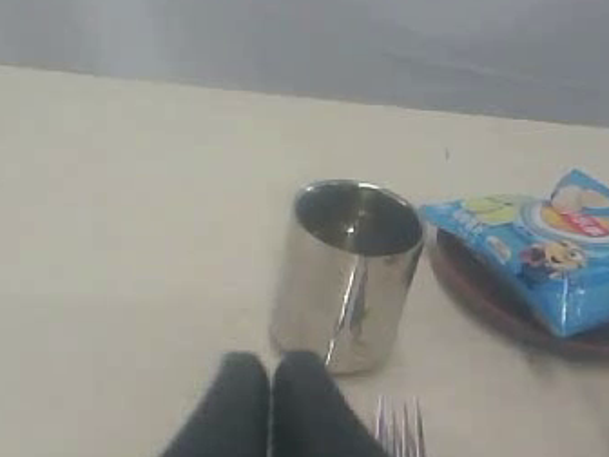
Query: Depth check: which is nearer the camera, the surface at <530, 385> or the surface at <348, 133>? Use a full sentence.
Result: Between the surface at <530, 385> and the surface at <348, 133>, the one that comes first in depth is the surface at <530, 385>.
Query: Does the surface at <198, 204> lie farther from the camera than the surface at <473, 104>?
Result: no
Query: need distance the surface at <473, 104> to the surface at <348, 133>
In centimeters, please. Use a full sentence.
Result: Taking depth into account, the surface at <473, 104> and the surface at <348, 133> are 52.5 centimetres apart.
